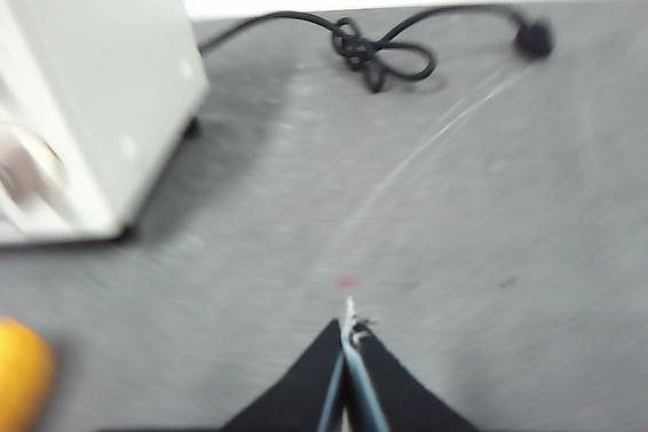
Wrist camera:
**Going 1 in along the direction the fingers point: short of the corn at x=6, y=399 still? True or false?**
true

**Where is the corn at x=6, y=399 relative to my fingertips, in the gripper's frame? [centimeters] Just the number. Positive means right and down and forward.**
(-15.2, 8.0, 7.3)

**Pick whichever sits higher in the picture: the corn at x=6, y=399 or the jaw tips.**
the jaw tips

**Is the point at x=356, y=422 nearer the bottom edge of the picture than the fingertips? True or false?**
true

